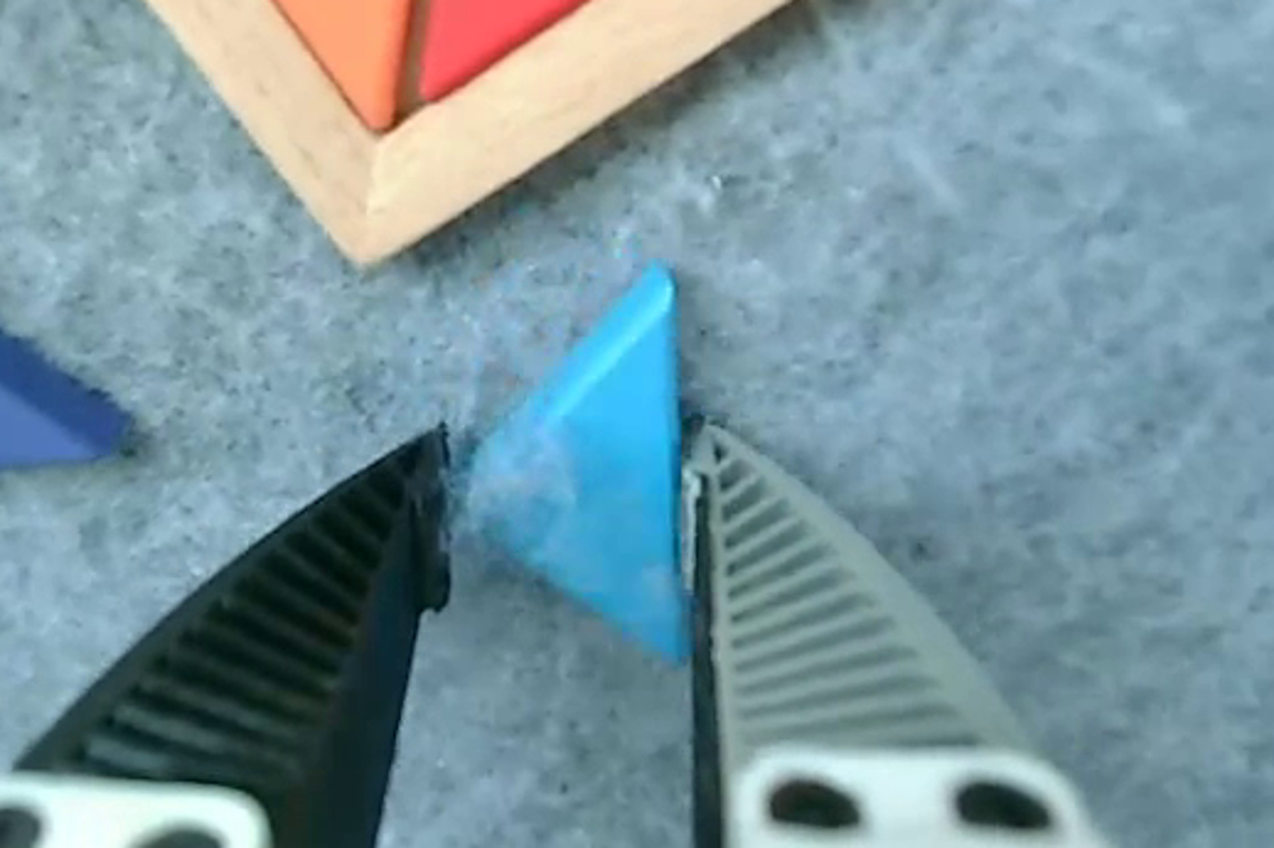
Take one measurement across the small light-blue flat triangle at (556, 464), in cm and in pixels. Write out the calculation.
Physical span ≈ 2.3 cm
Endpoints: (467, 467), (678, 461)
Span in the image = sqrt((678 - 467)^2 + (467 - 461)^2) = 211 px
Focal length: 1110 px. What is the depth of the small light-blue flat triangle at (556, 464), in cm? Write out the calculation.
Depth = focal length * physical span / span in the image = 1110 * 2.3 / 211 = 12.1 cm
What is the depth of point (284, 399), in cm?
12.1
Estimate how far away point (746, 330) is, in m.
0.115
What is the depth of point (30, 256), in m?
0.116
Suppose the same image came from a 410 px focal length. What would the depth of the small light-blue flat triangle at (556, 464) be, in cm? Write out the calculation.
Depth = focal length * physical span / span in the image = 410 * 2.3 / 211 = 4.5 cm
